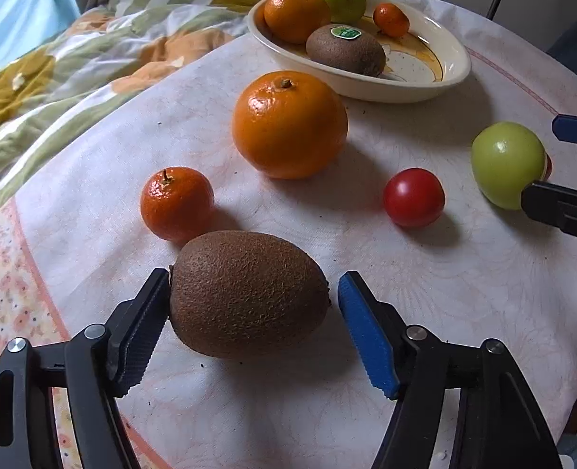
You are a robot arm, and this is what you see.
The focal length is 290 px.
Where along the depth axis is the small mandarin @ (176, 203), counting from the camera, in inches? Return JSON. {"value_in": 5}
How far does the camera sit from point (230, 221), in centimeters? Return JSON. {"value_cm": 15}
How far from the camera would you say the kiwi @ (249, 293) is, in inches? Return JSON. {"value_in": 4}
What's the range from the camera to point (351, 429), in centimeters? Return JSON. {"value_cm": 11}
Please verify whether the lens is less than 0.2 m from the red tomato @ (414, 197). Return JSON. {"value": true}
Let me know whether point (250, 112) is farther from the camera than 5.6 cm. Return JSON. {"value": true}
